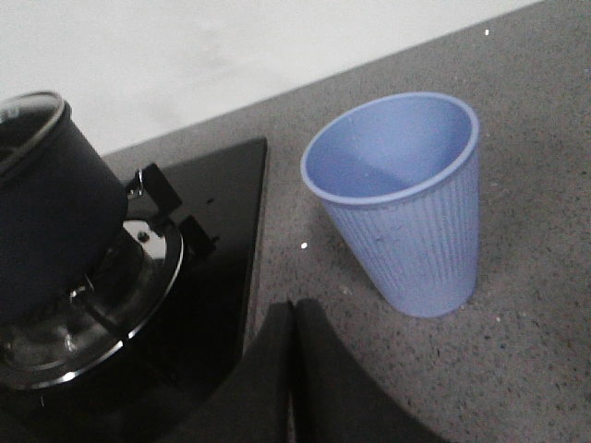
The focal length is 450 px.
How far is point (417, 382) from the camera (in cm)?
23.2
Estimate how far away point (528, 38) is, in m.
0.440
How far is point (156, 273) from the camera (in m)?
0.357
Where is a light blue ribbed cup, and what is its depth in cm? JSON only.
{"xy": [391, 168], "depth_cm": 25.6}
